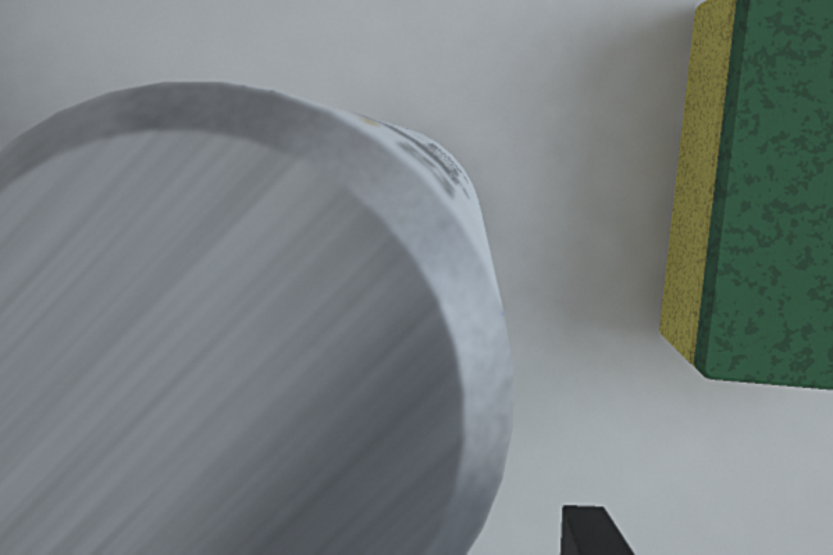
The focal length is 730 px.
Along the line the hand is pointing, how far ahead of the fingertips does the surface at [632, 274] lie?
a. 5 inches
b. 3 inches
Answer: b
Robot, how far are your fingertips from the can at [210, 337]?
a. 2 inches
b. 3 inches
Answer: b
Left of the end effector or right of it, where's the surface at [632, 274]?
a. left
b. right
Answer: b
